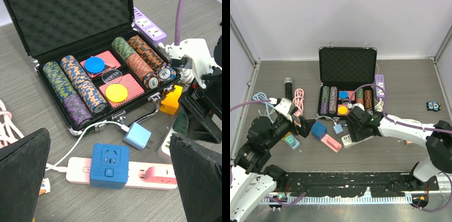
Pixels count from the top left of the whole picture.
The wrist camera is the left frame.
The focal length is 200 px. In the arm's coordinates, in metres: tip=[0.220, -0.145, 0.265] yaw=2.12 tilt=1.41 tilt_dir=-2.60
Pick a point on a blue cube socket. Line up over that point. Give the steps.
Blue cube socket: at (109, 159)
Going straight down, the gripper lands at: (103, 193)
Error right in the image ≈ 0.007 m
Error up in the image ≈ 0.037 m
Image right, in the arm's axes = (cos(yaw), sin(yaw)) = (cos(2.12), sin(2.12)) = (-0.522, 0.853)
Image up, in the arm's axes = (-sin(yaw), cos(yaw)) = (-0.853, -0.522)
Move = error right * image right + error up * image up = 0.007 * (-0.522, 0.853) + 0.037 * (-0.853, -0.522) = (-0.035, -0.013) m
New position = tip + move = (0.220, -0.145) + (-0.035, -0.013) = (0.185, -0.158) m
Distance to move = sqrt((-0.035)^2 + (-0.013)^2) = 0.037 m
Lined up before the move (within 0.02 m)? 0.037 >= 0.02, so no
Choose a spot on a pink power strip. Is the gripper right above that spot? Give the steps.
Pink power strip: at (149, 175)
Going straight down, the gripper lands at: (103, 193)
Error right in the image ≈ 0.074 m
Error up in the image ≈ 0.017 m
Image right, in the arm's axes = (cos(yaw), sin(yaw)) = (cos(2.12), sin(2.12)) = (-0.522, 0.853)
Image up, in the arm's axes = (-sin(yaw), cos(yaw)) = (-0.853, -0.522)
Move = error right * image right + error up * image up = 0.074 * (-0.522, 0.853) + 0.017 * (-0.853, -0.522) = (-0.053, 0.054) m
New position = tip + move = (0.220, -0.145) + (-0.053, 0.054) = (0.167, -0.091) m
Distance to move = sqrt((-0.053)^2 + 0.054^2) = 0.076 m
Lined up (within 0.02 m)? 0.076 >= 0.02, so no
